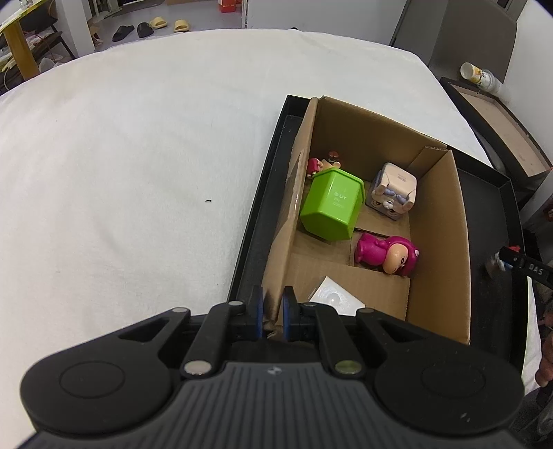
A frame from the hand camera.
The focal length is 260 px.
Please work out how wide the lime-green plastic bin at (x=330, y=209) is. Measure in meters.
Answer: 0.049
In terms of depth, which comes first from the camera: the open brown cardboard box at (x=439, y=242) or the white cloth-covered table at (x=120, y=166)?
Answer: open brown cardboard box
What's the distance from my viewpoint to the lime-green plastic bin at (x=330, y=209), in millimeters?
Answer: 213
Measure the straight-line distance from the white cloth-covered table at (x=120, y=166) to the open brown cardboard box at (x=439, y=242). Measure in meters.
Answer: 0.371
